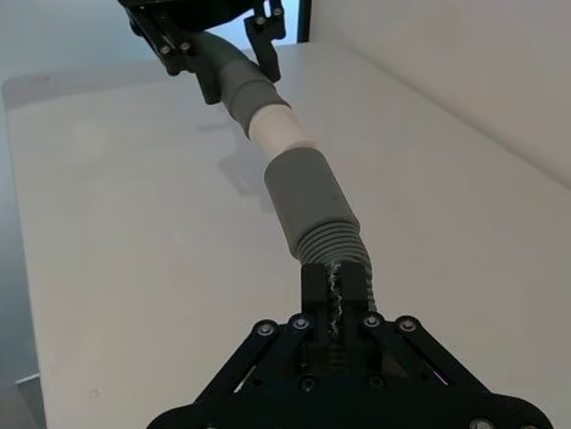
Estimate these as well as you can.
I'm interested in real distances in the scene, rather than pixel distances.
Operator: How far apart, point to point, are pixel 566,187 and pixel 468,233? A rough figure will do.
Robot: 0.14 m
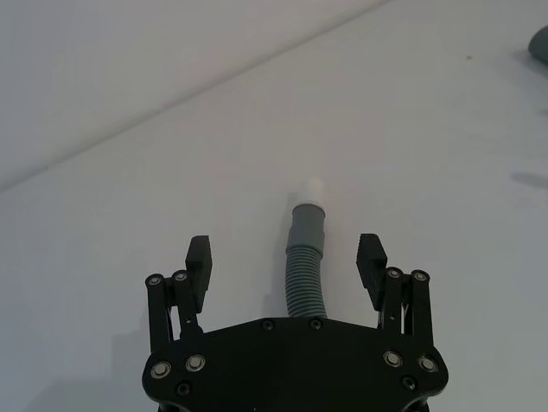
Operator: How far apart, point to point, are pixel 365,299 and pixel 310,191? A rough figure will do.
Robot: 0.09 m
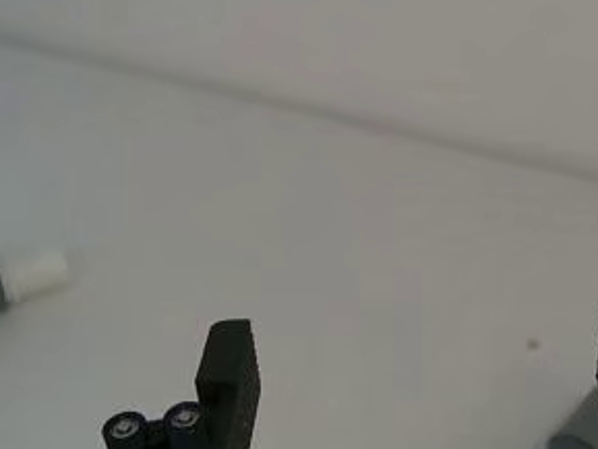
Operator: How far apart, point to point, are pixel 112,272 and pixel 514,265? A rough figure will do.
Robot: 0.20 m
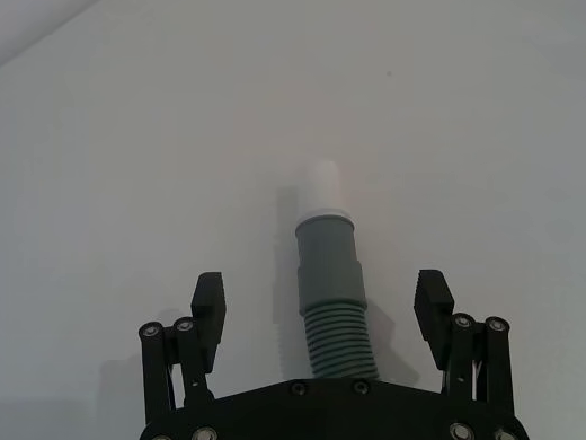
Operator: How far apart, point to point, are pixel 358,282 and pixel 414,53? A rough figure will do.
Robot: 0.13 m
